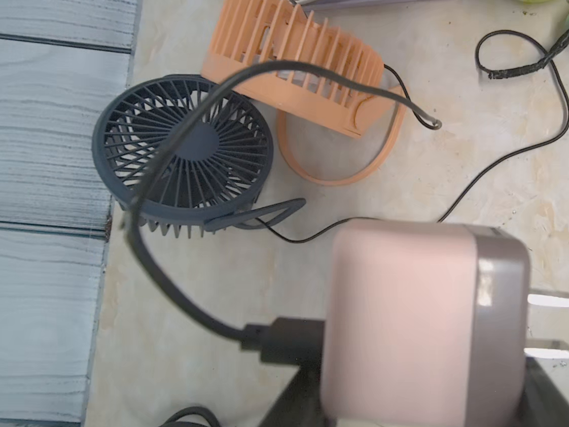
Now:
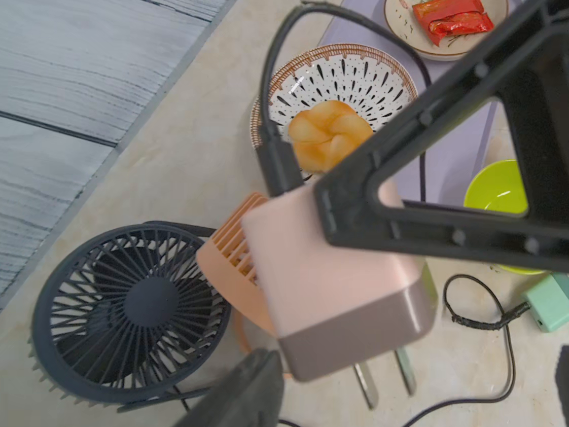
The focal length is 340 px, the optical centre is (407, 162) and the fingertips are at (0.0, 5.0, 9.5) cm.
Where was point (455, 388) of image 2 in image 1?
[507, 143]
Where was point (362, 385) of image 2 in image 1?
[415, 171]
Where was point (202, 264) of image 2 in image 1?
[221, 77]
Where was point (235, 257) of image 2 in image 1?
[252, 54]
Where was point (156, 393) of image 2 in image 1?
[236, 206]
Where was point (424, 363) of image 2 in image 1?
[471, 132]
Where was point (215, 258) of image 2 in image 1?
[230, 66]
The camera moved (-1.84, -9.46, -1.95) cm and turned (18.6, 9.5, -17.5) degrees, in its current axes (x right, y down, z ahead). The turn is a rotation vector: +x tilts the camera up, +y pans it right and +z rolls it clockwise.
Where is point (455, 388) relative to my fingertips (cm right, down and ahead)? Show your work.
Same point in image 1: (507, 143)
Lens distortion: small, but non-square pixels can throw off triangulation
Depth ≈ 31.5 cm
Right of the camera ≈ 4.4 cm
Down from the camera ≈ 19.5 cm
Offset = (right, down, depth) - fingertips = (4.4, 19.5, 31.5) - (0.0, 5.0, 9.5) = (4.4, 14.5, 22.0) cm
Between the fingers? no
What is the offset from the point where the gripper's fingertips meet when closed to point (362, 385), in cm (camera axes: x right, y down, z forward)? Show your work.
Same point in image 1: (415, 171)
Lens distortion: small, but non-square pixels can throw off triangulation
Depth ≈ 31.2 cm
Right of the camera ≈ -4.2 cm
Down from the camera ≈ 19.2 cm
Offset = (right, down, depth) - fingertips = (-4.2, 19.2, 31.2) - (0.0, 5.0, 9.5) = (-4.2, 14.2, 21.7) cm
Between the fingers? no
